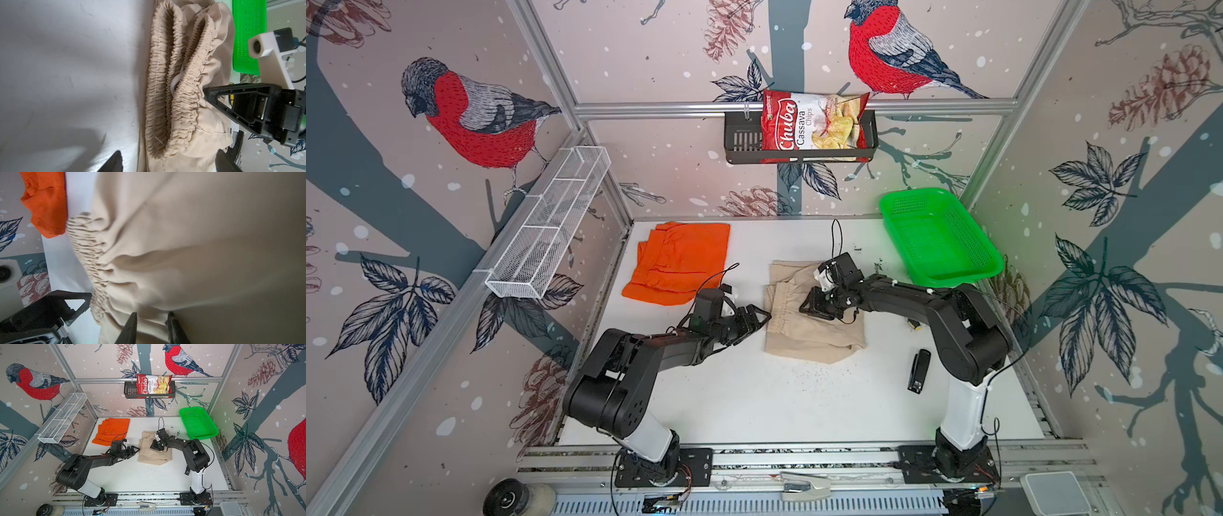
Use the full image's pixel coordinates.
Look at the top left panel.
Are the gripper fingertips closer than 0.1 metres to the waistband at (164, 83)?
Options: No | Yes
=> Yes
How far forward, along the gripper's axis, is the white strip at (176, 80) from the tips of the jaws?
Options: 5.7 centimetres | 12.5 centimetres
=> 5.7 centimetres
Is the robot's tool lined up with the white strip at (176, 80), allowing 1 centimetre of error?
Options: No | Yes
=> No
